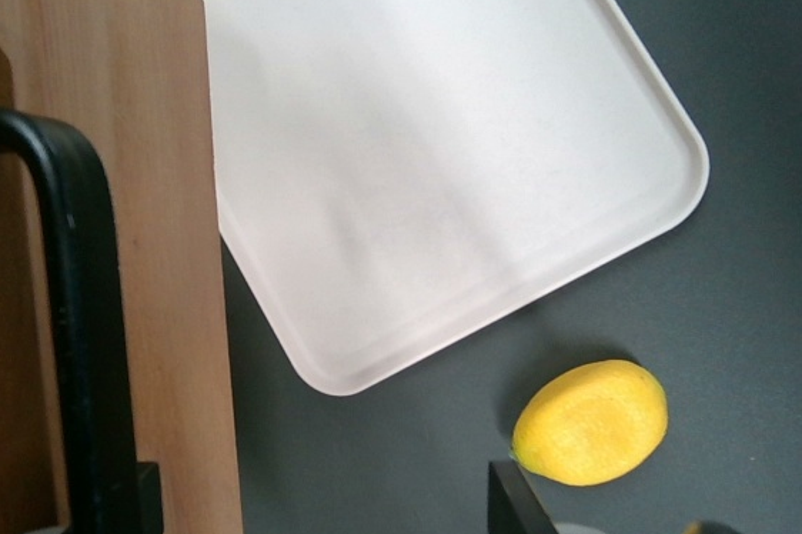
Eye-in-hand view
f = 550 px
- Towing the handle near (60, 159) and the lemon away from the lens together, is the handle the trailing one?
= yes
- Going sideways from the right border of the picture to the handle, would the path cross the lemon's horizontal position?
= yes
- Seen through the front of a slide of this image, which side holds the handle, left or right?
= left
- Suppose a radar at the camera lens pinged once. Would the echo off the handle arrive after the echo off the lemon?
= no
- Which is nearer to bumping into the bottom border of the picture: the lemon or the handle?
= the lemon
